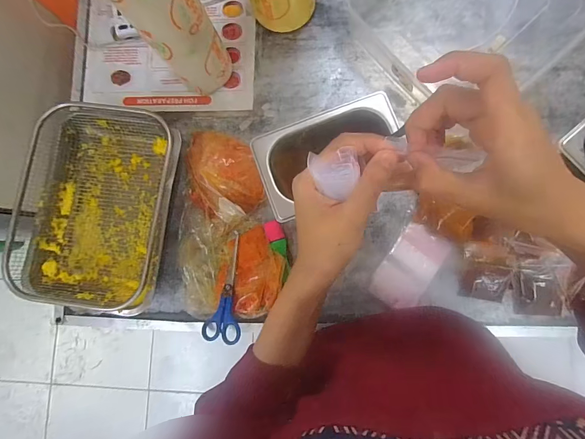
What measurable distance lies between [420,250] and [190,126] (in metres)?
0.424

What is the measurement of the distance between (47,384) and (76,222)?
118.4cm

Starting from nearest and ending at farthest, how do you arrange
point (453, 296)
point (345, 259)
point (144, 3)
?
point (345, 259) < point (144, 3) < point (453, 296)

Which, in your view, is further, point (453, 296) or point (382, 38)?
point (382, 38)

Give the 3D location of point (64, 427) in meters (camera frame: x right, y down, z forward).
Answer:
(-0.906, 0.833, 1.442)

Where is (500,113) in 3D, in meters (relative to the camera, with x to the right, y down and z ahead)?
(0.113, -0.057, 0.175)

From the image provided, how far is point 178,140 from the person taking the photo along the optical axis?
21.15 inches

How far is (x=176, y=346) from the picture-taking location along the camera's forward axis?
1412 millimetres

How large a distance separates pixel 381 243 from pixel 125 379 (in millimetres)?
1280

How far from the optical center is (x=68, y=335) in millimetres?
1406

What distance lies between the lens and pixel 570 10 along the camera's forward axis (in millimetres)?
510

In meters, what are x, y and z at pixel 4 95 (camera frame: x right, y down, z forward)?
(-0.599, -0.259, 0.765)

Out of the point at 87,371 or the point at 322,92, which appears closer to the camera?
the point at 322,92

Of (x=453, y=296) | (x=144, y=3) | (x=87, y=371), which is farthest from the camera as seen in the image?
(x=87, y=371)

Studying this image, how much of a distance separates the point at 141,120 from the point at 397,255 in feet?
1.466

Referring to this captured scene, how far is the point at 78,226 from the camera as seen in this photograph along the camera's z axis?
0.577 m

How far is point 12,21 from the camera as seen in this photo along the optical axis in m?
0.758

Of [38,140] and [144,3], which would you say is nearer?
[144,3]

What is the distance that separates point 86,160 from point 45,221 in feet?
0.364

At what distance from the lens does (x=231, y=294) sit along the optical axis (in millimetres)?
533

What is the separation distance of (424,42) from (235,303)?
1.706ft

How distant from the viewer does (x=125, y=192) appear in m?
0.575

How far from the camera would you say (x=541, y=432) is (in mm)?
172
